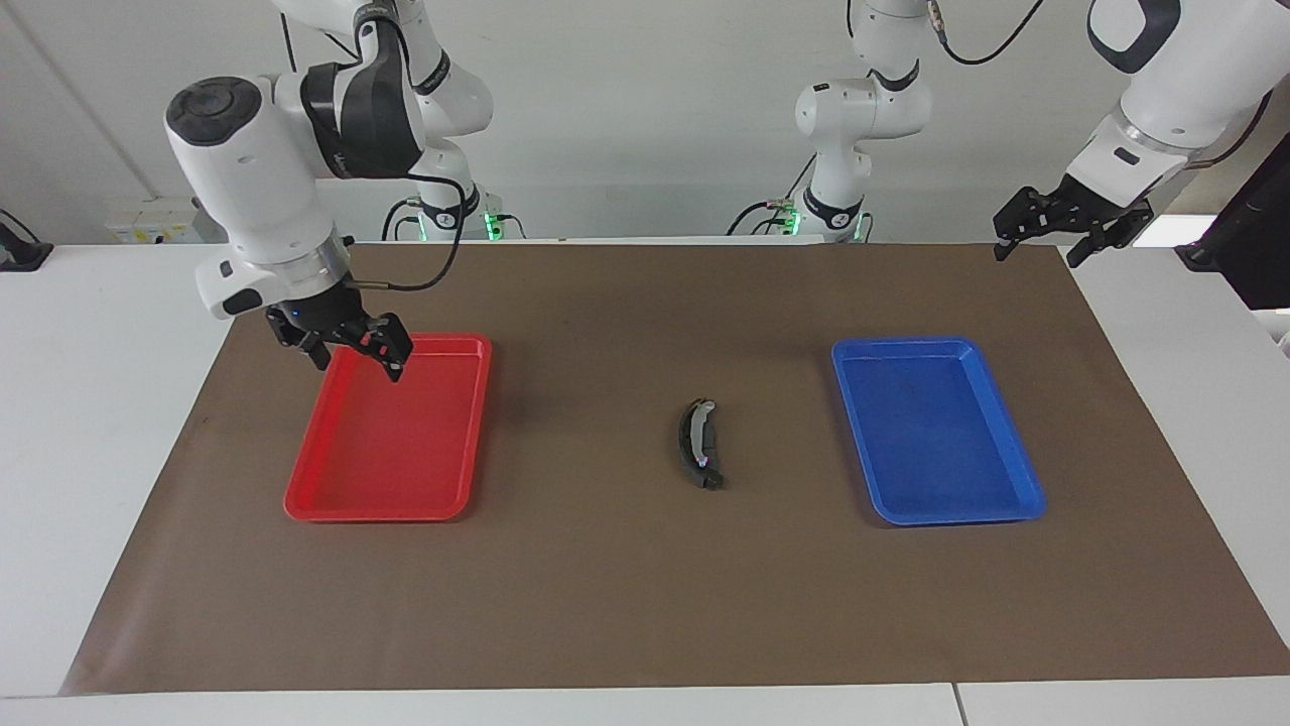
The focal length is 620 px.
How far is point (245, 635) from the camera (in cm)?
81.0
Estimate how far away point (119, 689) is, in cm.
76.6
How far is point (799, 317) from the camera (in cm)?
114.4
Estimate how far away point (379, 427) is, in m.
0.992
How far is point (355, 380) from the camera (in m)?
1.038
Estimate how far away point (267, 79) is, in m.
0.539
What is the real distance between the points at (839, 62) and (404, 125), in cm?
139.1
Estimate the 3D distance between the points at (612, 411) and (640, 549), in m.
0.232
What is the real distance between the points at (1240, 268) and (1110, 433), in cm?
58.2
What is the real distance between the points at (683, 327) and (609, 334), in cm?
13.6
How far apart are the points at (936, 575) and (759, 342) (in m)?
0.459
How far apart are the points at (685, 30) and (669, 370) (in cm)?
95.2
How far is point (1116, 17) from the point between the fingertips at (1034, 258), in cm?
27.8
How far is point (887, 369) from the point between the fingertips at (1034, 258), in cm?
34.5
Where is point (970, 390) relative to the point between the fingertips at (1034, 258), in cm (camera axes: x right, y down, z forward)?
7.2, 17.6, 28.9
